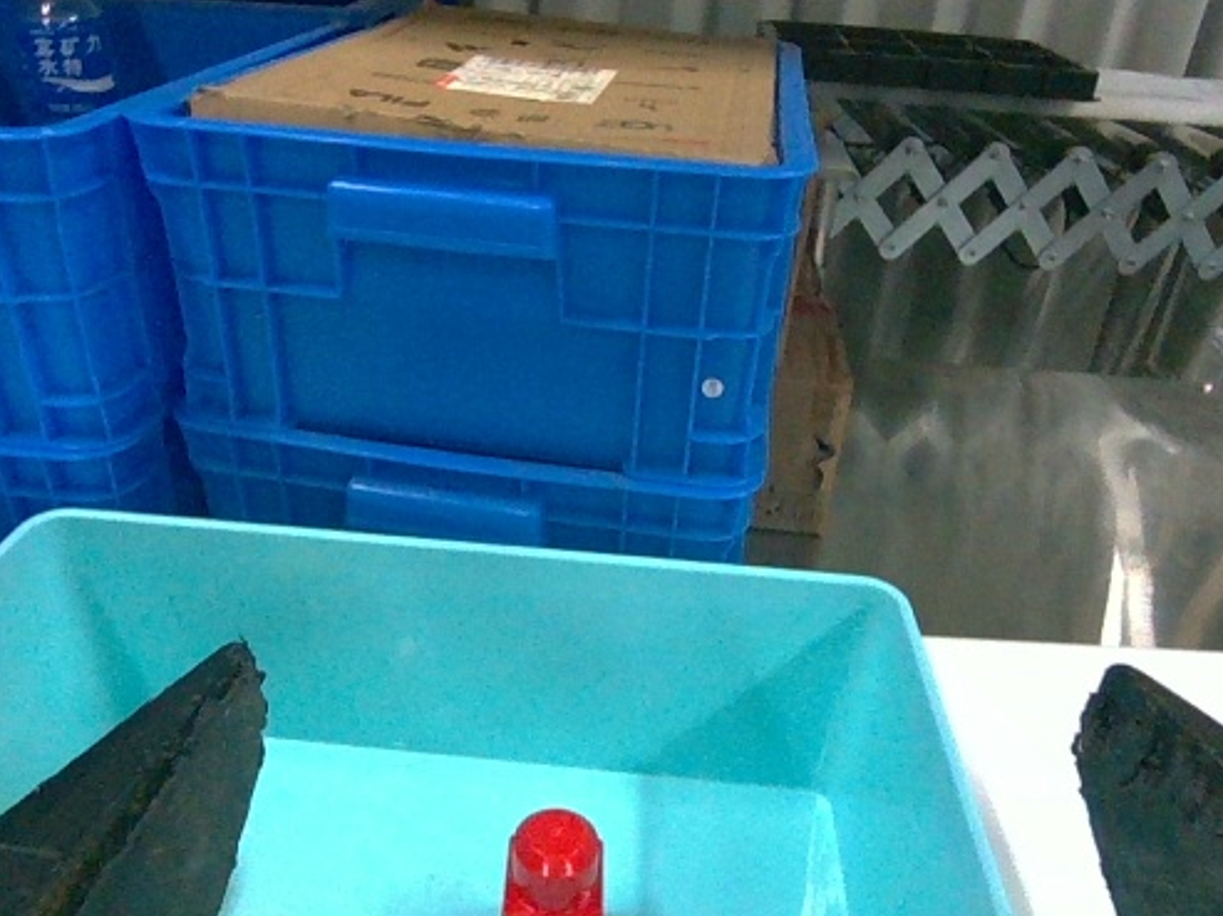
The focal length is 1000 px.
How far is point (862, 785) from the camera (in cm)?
34.9
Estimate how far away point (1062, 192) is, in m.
1.291
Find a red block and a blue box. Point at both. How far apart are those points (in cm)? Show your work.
Red block: at (551, 907), depth ≈ 29.6 cm
Blue box: at (70, 587), depth ≈ 36.7 cm
Offset across the image ≈ 20.0 cm
Depth offset = 36.7 - 29.6 = 7.1 cm
Distance = √(offset across the image² + depth offset²) = √(20.0² + 7.1²) = 21.2 cm
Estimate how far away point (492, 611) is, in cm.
36.9
